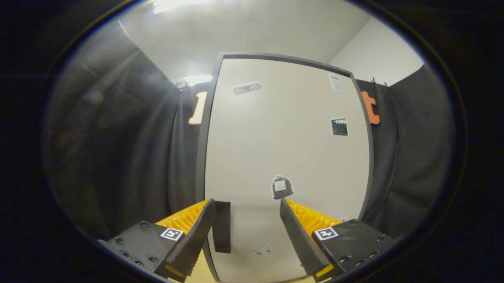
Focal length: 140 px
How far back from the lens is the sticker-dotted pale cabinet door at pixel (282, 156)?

195 mm

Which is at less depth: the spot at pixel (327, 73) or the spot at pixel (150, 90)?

The spot at pixel (327, 73)

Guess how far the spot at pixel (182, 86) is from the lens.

850 mm

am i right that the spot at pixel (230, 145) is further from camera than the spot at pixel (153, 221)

No

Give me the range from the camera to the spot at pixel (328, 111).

211 mm

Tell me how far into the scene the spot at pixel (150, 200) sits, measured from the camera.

554 mm

